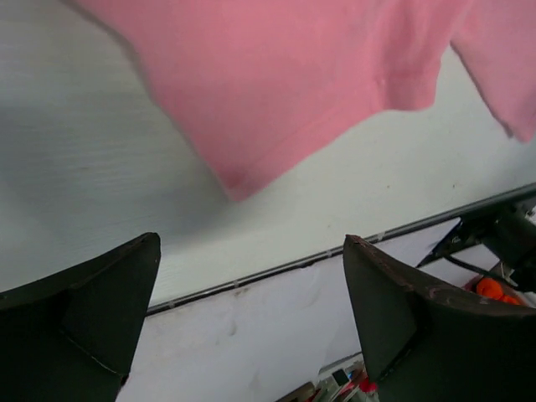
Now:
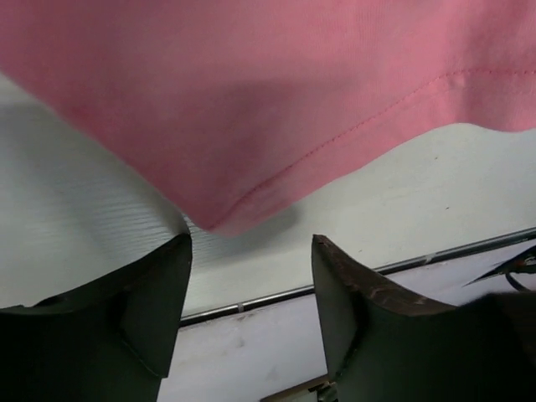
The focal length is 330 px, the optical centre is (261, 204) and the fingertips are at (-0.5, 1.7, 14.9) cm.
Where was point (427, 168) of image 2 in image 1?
[368, 149]
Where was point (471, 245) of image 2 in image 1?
[411, 225]
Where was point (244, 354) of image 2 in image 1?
[236, 345]
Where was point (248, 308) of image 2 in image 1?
[242, 284]
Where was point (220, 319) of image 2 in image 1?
[220, 295]
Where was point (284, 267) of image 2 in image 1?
[270, 243]
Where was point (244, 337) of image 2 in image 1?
[236, 322]
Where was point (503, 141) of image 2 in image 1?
[412, 127]
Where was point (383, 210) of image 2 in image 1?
[341, 187]
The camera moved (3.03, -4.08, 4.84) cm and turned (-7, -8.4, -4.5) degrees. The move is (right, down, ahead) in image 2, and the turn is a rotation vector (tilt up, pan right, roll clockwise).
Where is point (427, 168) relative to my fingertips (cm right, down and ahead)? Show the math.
Match in image 1: (368, 149)
Lens distortion: small
Without the rotation = (368, 149) rotated by (7, 8.4, 4.5) degrees = (435, 113)
Disparity in y = 113 - 168 = -55 px
Pixels from centre = 113 - 204 = -91 px
Depth = (focal length * move down - pixels from centre * move ahead) / disparity = (330 * (-4.08) - (-91) * 4.84) / (-55) = (-1346.4 - (-440.44)) / (-55) = -905.96 / (-55) = 16.5 cm
Right of the camera = (x - centre x) * depth / focal length = (427 - 261) * 16.5 / 330 = 8.3 cm
Down from the camera = (y - centre y) * depth / focal length = (168 - 204) * 16.5 / 330 = -1.8 cm
Offset = (right, down, depth) - fingertips = (8.3, -1.8, 16.5) - (-0.5, 1.7, 14.9) = (8.8, -3.5, 1.6) cm
Would closing now pinch that exact spot? no
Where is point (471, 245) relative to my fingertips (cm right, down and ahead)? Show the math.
Match in image 1: (411, 225)
Lens distortion: small
Without the rotation = (411, 225) rotated by (7, 8.4, 4.5) degrees = (473, 199)
Disparity in y = 199 - 245 = -46 px
Pixels from centre = 199 - 204 = -5 px
Depth = (focal length * move down - pixels from centre * move ahead) / disparity = (330 * (-4.08) - (-5) * 4.84) / (-46) = (-1346.4 - (-24.2)) / (-46) = -1322.2 / (-46) = 28.7 cm
Right of the camera ≈ 18.6 cm
Down from the camera ≈ 3.7 cm
Offset = (right, down, depth) - fingertips = (18.6, 3.7, 28.7) - (-0.5, 1.7, 14.9) = (19.1, 2.0, 13.8) cm
Would closing now pinch that exact spot? no
